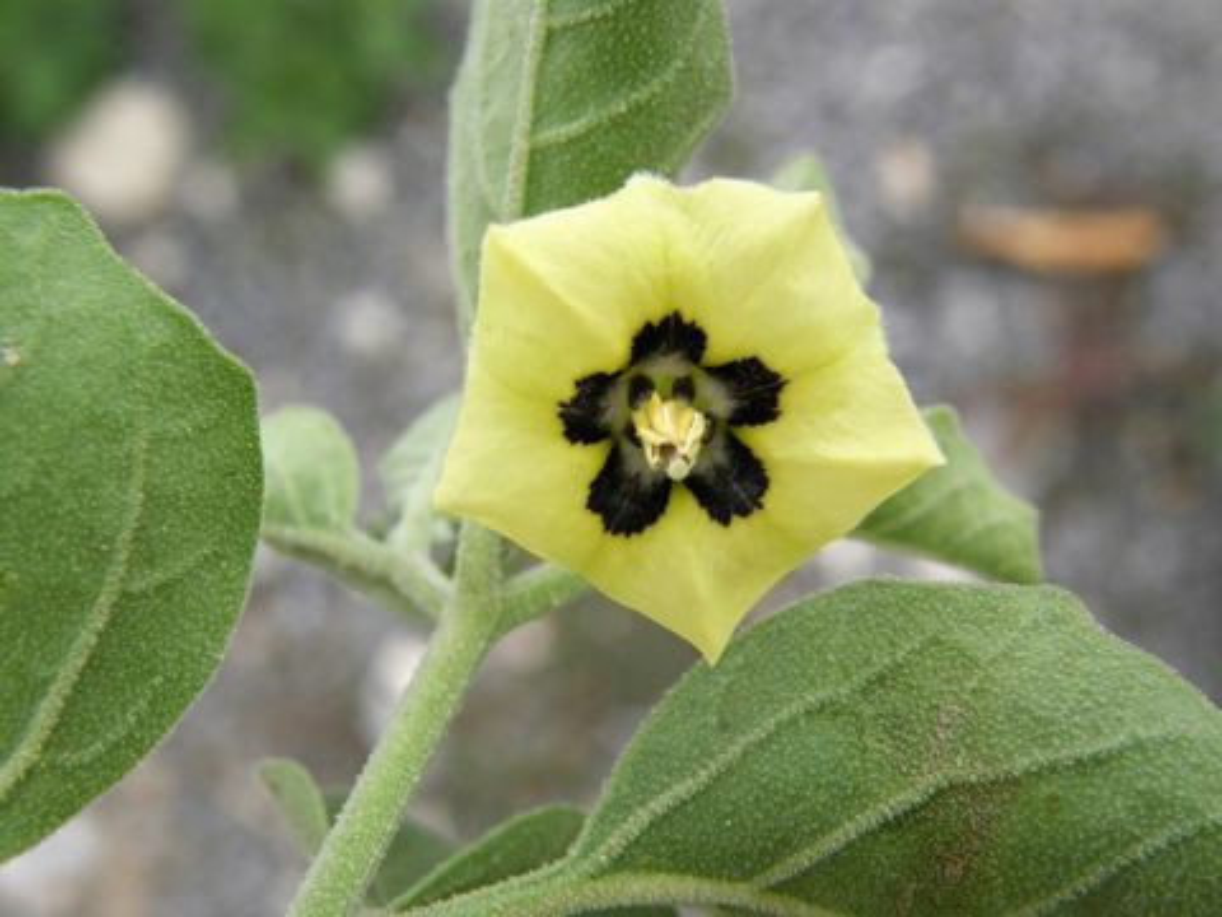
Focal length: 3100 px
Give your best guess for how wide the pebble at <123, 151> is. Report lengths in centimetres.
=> 1.3
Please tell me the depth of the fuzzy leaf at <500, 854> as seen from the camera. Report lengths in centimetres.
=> 11.0
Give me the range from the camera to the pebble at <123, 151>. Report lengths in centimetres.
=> 34.0
